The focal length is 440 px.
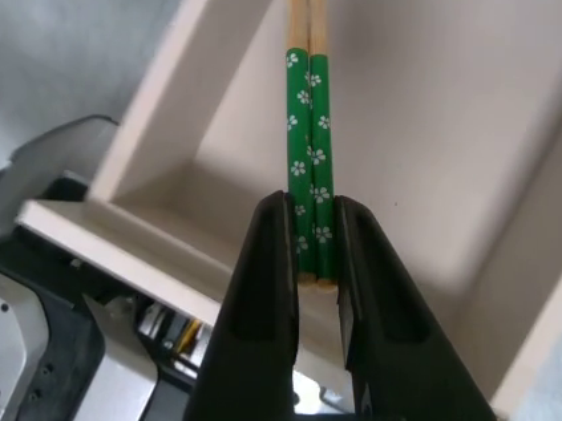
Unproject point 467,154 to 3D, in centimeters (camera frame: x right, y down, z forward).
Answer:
(18.8, -5.6, 44.2)

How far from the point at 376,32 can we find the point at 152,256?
0.313 meters

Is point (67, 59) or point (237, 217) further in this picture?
point (67, 59)

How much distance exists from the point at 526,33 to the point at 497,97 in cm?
6.7

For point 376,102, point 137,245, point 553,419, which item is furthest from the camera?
point 553,419

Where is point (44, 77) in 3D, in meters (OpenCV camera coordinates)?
(-0.484, -0.272, 0.894)

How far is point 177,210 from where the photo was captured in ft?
1.566

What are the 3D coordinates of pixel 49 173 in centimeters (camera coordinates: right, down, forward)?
(-35.5, -5.7, 66.7)

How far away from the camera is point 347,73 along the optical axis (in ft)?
1.482

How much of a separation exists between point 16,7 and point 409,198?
909 millimetres

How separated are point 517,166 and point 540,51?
0.377ft

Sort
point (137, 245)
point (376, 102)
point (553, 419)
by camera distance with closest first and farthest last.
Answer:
point (137, 245)
point (376, 102)
point (553, 419)

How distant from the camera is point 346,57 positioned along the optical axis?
45.1 cm

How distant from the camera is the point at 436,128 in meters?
0.444

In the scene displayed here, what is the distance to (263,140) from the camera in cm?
46.8

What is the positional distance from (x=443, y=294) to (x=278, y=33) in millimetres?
320

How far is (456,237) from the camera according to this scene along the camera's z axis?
44.9 centimetres

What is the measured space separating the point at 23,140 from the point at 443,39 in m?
0.863

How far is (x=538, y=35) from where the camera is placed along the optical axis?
0.430m

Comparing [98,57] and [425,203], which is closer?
[425,203]

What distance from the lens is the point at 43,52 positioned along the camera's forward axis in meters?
0.894

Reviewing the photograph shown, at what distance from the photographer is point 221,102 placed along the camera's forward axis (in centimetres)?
46.9

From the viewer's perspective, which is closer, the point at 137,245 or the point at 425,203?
the point at 137,245
